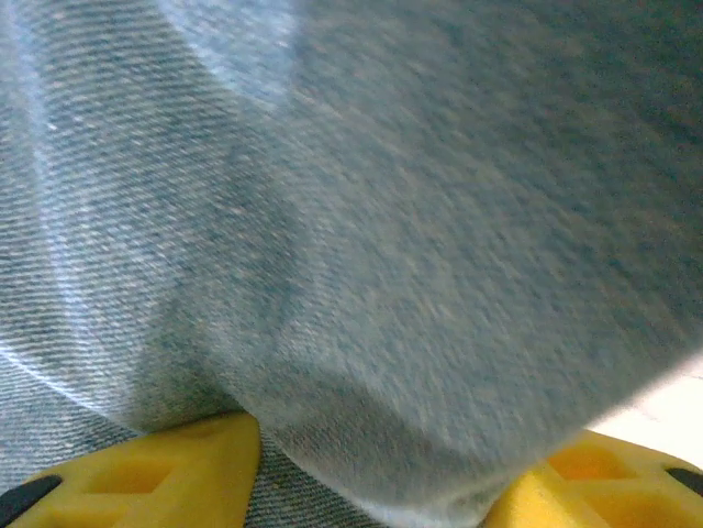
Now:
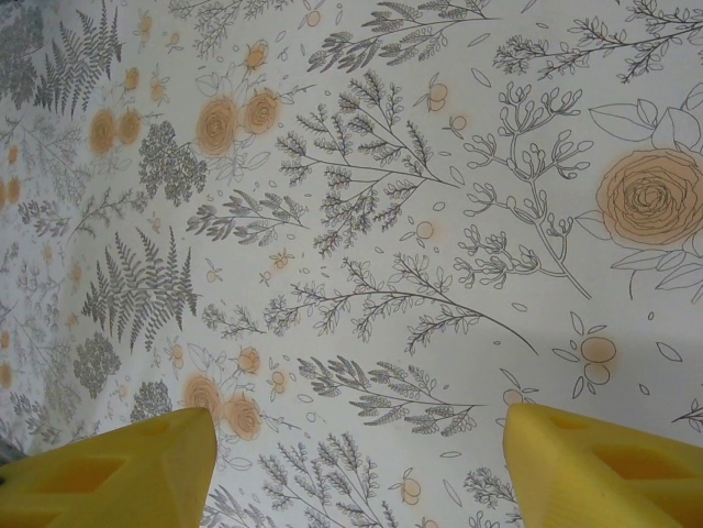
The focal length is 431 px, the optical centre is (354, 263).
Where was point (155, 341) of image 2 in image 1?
out of view
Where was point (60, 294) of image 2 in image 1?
out of view
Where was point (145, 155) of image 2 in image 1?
out of view
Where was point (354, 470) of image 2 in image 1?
out of view
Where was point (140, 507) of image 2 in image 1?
on the gripper
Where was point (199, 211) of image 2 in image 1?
out of view
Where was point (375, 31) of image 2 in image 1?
out of view
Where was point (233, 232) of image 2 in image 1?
out of view
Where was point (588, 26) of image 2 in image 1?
out of view
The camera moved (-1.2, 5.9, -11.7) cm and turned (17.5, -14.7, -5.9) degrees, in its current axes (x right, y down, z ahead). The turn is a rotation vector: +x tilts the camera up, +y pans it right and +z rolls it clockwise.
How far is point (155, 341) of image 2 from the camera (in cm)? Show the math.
Same point in image 1: out of view, so can't triangulate
Estimated depth ≈ 33.0 cm
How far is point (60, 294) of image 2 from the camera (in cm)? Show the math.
Same point in image 1: out of view, so can't triangulate
Estimated depth ≈ 40.5 cm
